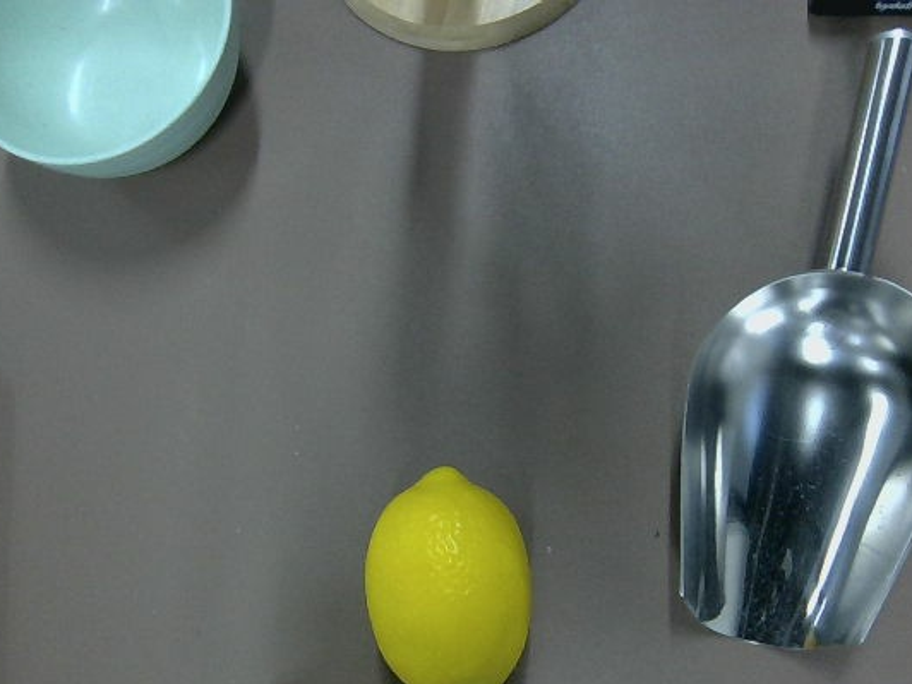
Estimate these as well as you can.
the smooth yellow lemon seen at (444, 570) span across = 6.9 cm
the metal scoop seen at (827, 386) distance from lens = 30.6 cm
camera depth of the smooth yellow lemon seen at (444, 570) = 28.4 cm
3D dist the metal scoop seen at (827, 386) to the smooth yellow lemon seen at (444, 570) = 16.4 cm
